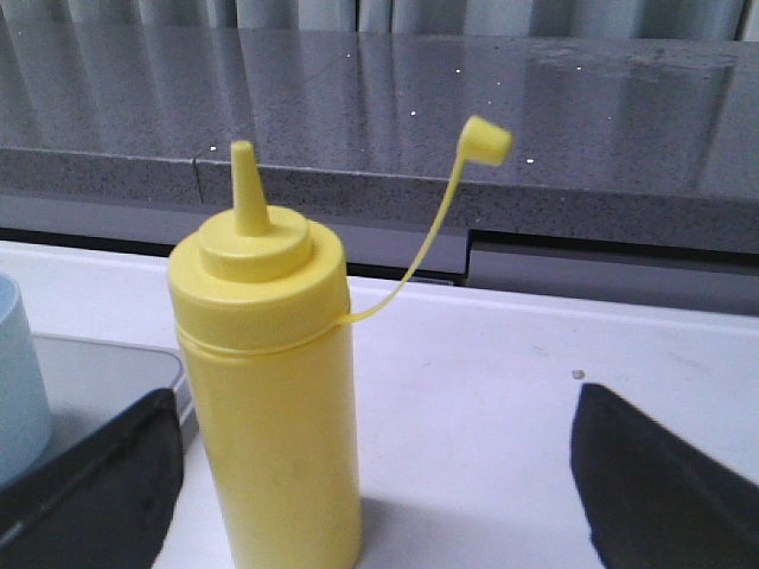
Operator: If the cup at column 25, row 409 were knocked directly away from the yellow squeeze bottle at column 256, row 281, would it slide toward the right or left edge of the picture?
Robot: Left
Operator: To find the yellow squeeze bottle at column 256, row 281 in a copy of this photo rotated 180 degrees, should you look on the left or right?
Robot: Right
